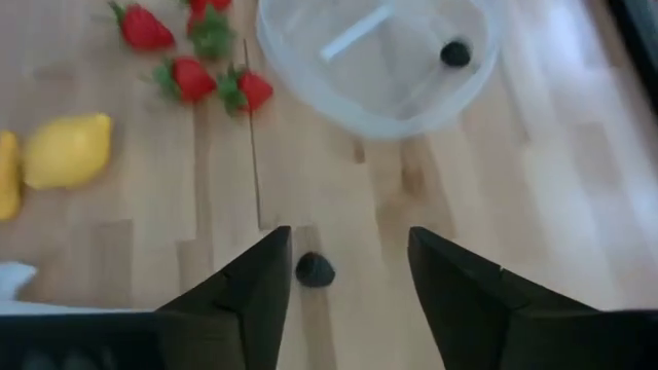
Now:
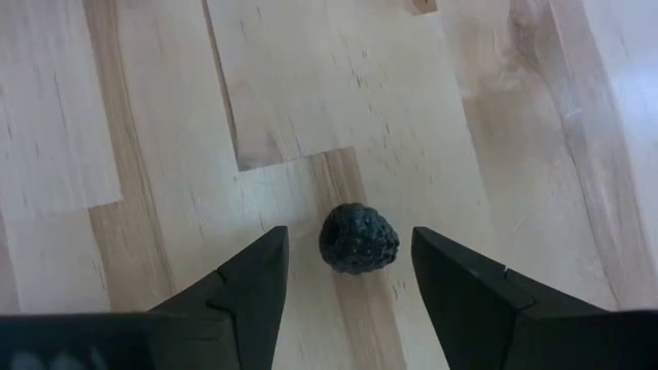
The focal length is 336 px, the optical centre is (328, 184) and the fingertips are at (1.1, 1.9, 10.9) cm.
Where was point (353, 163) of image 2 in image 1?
[317, 233]
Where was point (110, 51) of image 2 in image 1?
[203, 164]
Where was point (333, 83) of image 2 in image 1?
[312, 193]
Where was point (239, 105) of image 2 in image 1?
[263, 198]
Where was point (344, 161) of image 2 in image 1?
[313, 232]
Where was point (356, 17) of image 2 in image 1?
[326, 162]
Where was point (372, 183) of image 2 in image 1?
[326, 244]
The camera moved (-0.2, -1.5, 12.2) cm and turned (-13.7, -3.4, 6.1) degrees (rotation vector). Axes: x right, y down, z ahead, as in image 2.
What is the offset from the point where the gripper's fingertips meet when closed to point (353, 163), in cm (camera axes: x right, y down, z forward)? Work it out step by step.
Same point in image 1: (317, 233)
Lens distortion: small
Corrected for the turn = (317, 233) rotated by (13.7, 3.4, -6.1) degrees = (338, 152)
Parallax in x = 338 - 353 = -15 px
Pixels from centre = 338 - 328 = 10 px
Depth = (focal length · move right - pixels from centre · move ahead) / parallax = (336 · (-0.2) - 10 · 12.2) / (-15) = (-67.2 - 122) / (-15) = -189.2 / (-15) = 12.6 cm
Right of the camera = (x - centre x) · depth / focal length = (353 - 328) · 12.6 / 336 = 0.9 cm
Down from the camera = (y - centre y) · depth / focal length = (163 - 184) · 12.6 / 336 = -0.8 cm
From the fingertips = (right, down, depth) - fingertips = (0.9, -0.8, 12.6) - (1.1, 1.9, 10.9) = (-0.2, -2.7, 1.7) cm
Would the fingertips close on that exact spot? no
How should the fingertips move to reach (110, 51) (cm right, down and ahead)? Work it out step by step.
Same point in image 1: (203, 164)
Lens distortion: small
Corrected for the turn = (203, 164) rotated by (13.7, 3.4, -6.1) degrees = (215, 95)
Parallax in x = 215 - 110 = 105 px
Pixels from centre = 215 - 328 = -113 px
Depth = (focal length · move right - pixels from centre · move ahead) / parallax = (336 · (-0.2) - (-113) · 12.2) / 105 = (-67.2 - (-1378.6)) / 105 = 1311.4 / 105 = 12.5 cm
Right of the camera = (x - centre x) · depth / focal length = (110 - 328) · 12.5 / 336 = -8.1 cm
Down from the camera = (y - centre y) · depth / focal length = (51 - 184) · 12.5 / 336 = -4.9 cm
From the fingertips = (right, down, depth) - fingertips = (-8.1, -4.9, 12.5) - (1.1, 1.9, 10.9) = (-9.2, -6.8, 1.6) cm
Would the fingertips close on that exact spot? no
